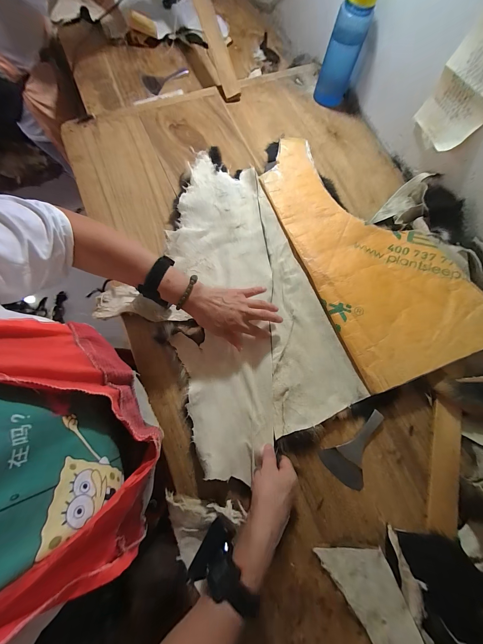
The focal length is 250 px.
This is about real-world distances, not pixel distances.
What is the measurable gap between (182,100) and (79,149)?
0.317 m

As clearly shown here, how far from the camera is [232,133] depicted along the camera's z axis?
0.651m

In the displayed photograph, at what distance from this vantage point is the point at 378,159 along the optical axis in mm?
659

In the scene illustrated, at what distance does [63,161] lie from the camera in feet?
3.291

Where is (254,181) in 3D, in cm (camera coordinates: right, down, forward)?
(3.1, -33.9, 59.3)

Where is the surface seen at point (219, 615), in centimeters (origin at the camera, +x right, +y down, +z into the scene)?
(-2.5, 33.3, 27.8)

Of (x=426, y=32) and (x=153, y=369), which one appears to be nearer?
(x=153, y=369)

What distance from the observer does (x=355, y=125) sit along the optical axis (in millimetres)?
698

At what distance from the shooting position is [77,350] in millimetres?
275

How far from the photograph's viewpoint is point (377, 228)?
57.6 cm

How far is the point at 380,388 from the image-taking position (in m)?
0.450

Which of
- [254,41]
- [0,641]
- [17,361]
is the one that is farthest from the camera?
[254,41]

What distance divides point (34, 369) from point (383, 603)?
0.584 metres

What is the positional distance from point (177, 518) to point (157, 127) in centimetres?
87.3

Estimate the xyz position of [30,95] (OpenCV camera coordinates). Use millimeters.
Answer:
(-693, -744, 805)

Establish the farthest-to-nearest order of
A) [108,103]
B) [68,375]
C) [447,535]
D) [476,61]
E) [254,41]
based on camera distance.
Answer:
[254,41], [108,103], [476,61], [447,535], [68,375]

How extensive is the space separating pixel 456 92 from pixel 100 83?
894 mm

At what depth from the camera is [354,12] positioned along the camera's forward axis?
539 mm

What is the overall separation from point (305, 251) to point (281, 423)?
359mm

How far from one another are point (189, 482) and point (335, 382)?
31.5 centimetres

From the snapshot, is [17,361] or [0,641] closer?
[0,641]

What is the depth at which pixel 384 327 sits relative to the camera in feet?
1.602

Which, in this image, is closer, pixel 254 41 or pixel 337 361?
pixel 337 361
